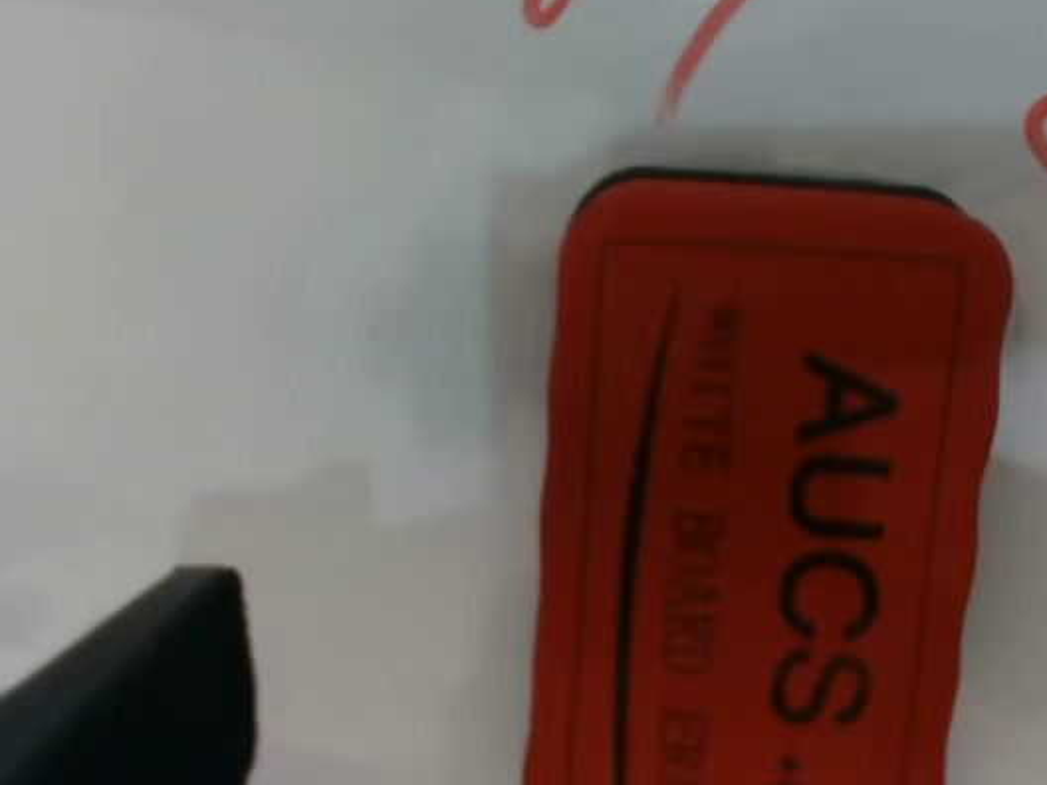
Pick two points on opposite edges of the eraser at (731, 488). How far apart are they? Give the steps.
Real span ≈ 5.8 cm
Endpoints: (546, 475), (979, 506)
Span in the image = √((979 - 546)² + (506 - 475)²) = 434 px
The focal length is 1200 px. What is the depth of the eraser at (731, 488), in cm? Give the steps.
Distance from the camera = focal length × real span / span in the image = 1200 × 5.8 / 434 = 16.0 cm
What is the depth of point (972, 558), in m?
0.163
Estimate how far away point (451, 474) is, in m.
0.184
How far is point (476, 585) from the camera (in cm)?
18.8
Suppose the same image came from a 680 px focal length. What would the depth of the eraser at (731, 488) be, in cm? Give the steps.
Distance from the camera = focal length × real span / span in the image = 680 × 5.8 / 434 = 9.1 cm
